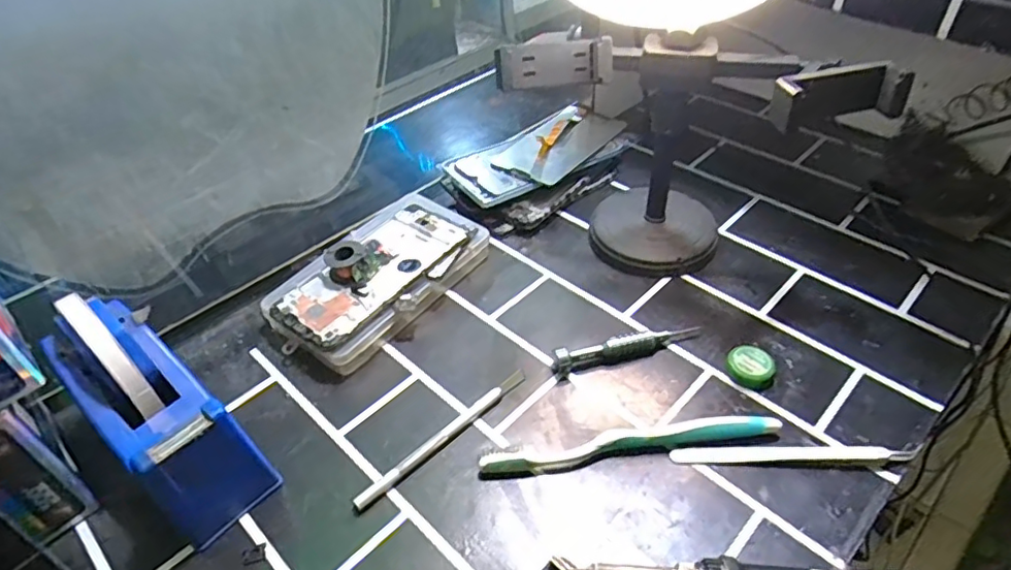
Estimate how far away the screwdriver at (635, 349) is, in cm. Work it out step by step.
Edges: (552, 365), (700, 334)
Actual size parallel to the image plane ≈ 10.8 cm
Apparent size = √((700 − 552)² + (365 − 334)²) = 151 px
Focal length ≈ 610 px
Distance from the camera = focal length × actual size ÷ apparent size = 610 × 10.8 ÷ 151 = 43.6 cm
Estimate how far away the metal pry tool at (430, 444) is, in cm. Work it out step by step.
Edges: (354, 508), (523, 373)
Actual size parallel to the image plane ≈ 14.1 cm
Apparent size = √((523 − 354)² + (508 − 373)²) = 216 px
Distance from the camera = focal length × actual size ÷ apparent size = 610 × 14.1 ÷ 216 = 39.8 cm
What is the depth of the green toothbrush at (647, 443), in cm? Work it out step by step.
Edges: (479, 468), (777, 418)
Actual size parallel to the image plane ≈ 18.7 cm
Apparent size = √((777 − 479)² + (468 − 418)²) = 302 px
Distance from the camera = focal length × actual size ÷ apparent size = 610 × 18.7 ÷ 302 = 37.8 cm
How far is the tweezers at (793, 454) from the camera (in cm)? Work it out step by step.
Edges: (668, 456), (916, 456)
Actual size parallel to the image plane ≈ 15.2 cm
Apparent size = 916 − 668 = 248 px
Distance from the camera = focal length × actual size ÷ apparent size = 610 × 15.2 ÷ 248 = 37.4 cm
